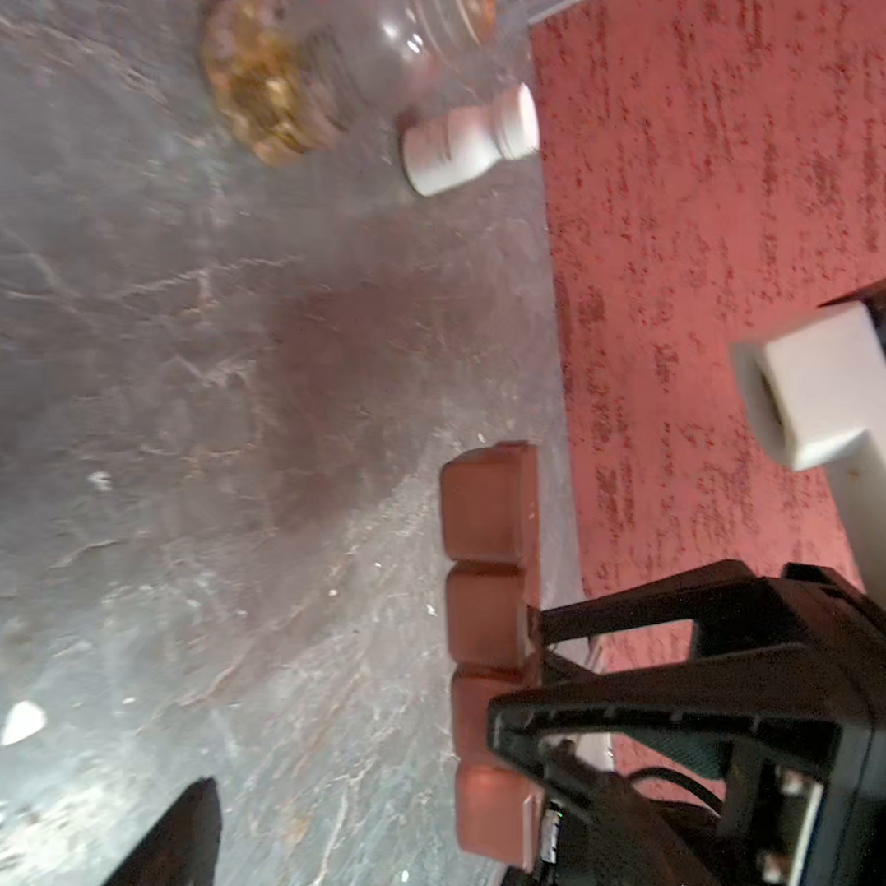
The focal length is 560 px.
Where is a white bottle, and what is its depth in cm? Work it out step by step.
Position in the image: (452, 149)
Edges: (404, 169), (535, 114)
Apparent size = √((535 - 404)² + (169 - 114)²) = 142 px
True size ≈ 7.7 cm
Distance from the camera = focal length · true size / apparent size = 560 · 7.7 / 142 = 30.4 cm
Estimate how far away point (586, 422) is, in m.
0.704
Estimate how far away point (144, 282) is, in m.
0.172
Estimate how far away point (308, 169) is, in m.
0.249
